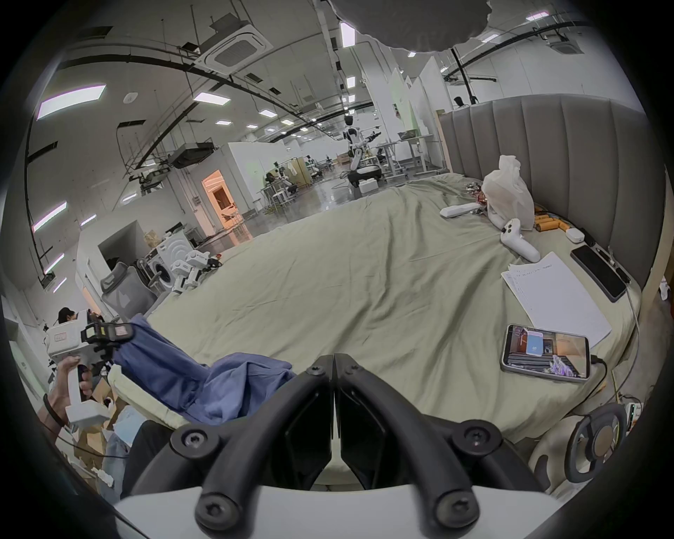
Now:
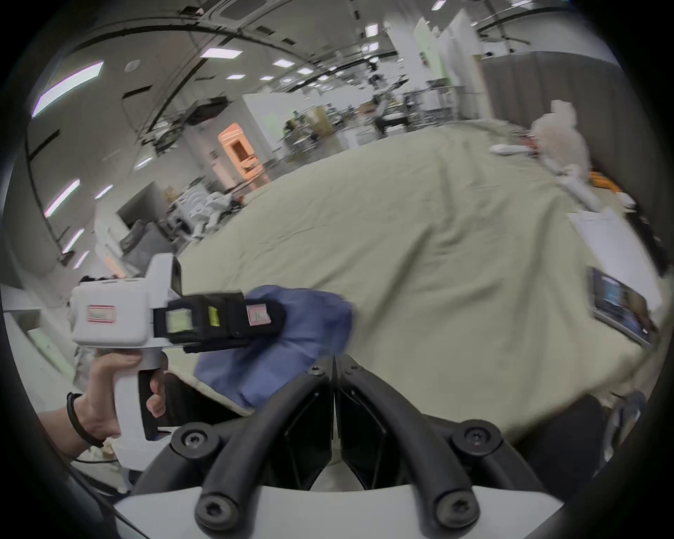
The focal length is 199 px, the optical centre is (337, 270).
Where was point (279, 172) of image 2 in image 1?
[258, 225]
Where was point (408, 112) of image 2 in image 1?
[381, 164]
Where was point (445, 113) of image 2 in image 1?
[415, 162]
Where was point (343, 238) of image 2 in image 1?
[299, 312]
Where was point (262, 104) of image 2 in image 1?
[246, 153]
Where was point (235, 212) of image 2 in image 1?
[212, 270]
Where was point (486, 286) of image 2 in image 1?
[402, 356]
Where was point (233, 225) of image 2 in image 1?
[210, 286]
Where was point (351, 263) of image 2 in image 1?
[302, 336]
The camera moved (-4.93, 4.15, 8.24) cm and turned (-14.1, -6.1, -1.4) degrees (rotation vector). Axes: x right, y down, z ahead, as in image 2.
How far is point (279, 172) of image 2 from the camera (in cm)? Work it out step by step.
Match in image 1: (258, 225)
Lens distortion: too large to triangulate
Depth ≈ 456.6 cm
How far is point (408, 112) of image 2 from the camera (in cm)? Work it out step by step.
Match in image 1: (381, 164)
Lens distortion: too large to triangulate
Depth ≈ 303.0 cm
